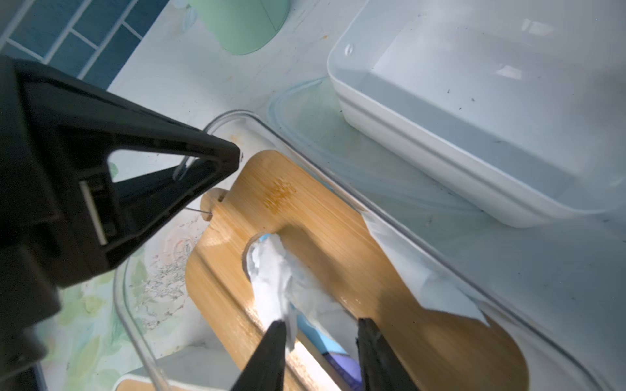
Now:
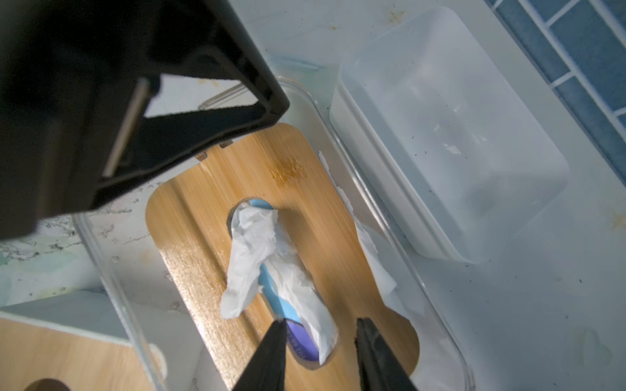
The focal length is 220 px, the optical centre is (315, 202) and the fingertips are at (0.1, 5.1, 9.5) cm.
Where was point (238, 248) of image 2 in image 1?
[259, 288]
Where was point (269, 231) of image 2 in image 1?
[275, 257]
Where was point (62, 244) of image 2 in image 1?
[171, 311]
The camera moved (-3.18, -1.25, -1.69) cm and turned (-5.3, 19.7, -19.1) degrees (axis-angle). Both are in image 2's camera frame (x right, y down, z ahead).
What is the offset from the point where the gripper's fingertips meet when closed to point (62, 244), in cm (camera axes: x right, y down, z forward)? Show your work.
Match in image 1: (171, 311)
Lens distortion: small
Corrected for the turn = (171, 311) rotated by (5.3, -19.7, 19.1) degrees = (-6, 239)
Shift in x = -6 - 62 = -68 px
Pixels from centre = -6 - 315 = -321 px
Depth = (focal length × move right - pixels from centre × move ahead) / shift = (220 × (-3.18) - (-321) × (-1.69)) / (-68) = (-699.6 - 542.49) / (-68) = -1242.09 / (-68) = 18.3 cm
Right of the camera ≈ -21.2 cm
Down from the camera ≈ 3.3 cm
From the fingertips = (right, down, depth) - fingertips = (-21.2, 3.3, 18.3) - (0.1, 5.1, 9.5) = (-21.3, -1.8, 8.8) cm
Between the fingers? no
